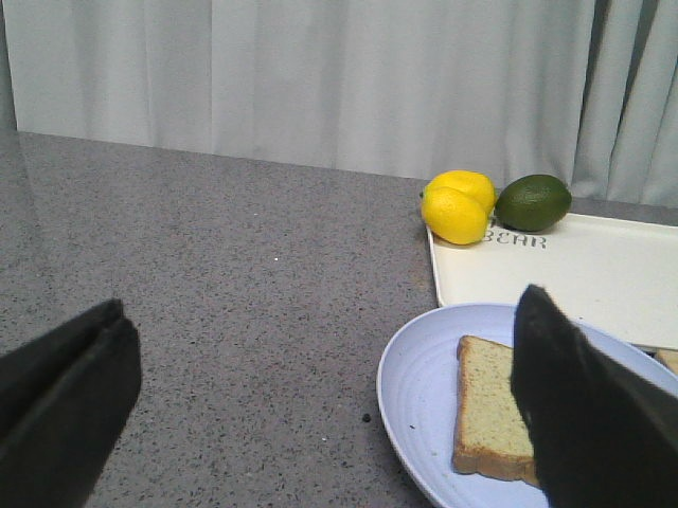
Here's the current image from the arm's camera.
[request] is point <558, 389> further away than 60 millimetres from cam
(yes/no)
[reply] Yes
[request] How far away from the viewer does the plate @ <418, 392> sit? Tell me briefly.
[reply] About 371 millimetres from the camera.
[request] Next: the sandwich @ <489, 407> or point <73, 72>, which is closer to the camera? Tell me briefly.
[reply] That would be the sandwich @ <489, 407>.
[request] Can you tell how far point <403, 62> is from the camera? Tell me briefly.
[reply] It's roughly 703 millimetres from the lens.
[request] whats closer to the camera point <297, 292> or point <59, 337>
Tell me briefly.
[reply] Point <59, 337>.
